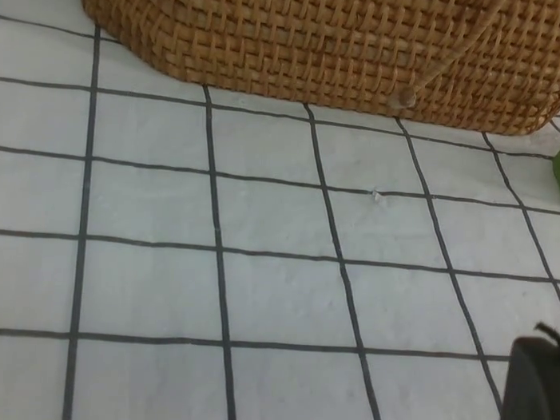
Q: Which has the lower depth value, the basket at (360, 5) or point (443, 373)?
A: Point (443, 373)
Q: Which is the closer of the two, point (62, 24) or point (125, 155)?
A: Point (125, 155)
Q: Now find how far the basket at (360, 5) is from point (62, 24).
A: 13.1 cm
